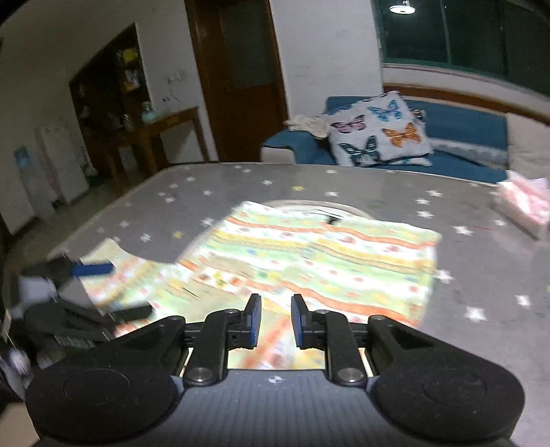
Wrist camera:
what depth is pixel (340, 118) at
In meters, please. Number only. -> 1.443
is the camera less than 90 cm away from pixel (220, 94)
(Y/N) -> N
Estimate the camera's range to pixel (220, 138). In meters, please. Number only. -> 2.434
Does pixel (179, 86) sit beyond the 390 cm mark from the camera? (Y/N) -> N
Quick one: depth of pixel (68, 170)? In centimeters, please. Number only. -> 301.4
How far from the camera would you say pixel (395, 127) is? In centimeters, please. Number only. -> 128.3
